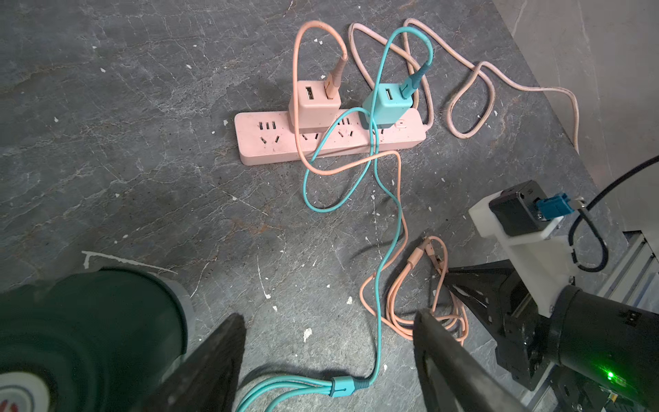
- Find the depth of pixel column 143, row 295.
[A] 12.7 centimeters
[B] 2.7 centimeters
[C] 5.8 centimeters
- [A] 12.7 centimeters
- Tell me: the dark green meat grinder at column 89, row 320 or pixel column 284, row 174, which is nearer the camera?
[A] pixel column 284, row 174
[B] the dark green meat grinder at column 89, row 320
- [B] the dark green meat grinder at column 89, row 320
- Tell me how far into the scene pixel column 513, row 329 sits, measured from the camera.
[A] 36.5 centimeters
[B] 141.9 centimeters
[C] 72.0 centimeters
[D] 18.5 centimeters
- [D] 18.5 centimeters
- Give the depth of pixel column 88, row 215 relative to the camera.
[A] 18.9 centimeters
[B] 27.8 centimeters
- [A] 18.9 centimeters
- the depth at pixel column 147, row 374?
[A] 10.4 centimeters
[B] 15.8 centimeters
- [A] 10.4 centimeters
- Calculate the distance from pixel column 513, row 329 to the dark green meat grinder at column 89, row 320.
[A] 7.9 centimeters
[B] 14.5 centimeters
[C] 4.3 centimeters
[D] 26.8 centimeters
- [D] 26.8 centimeters
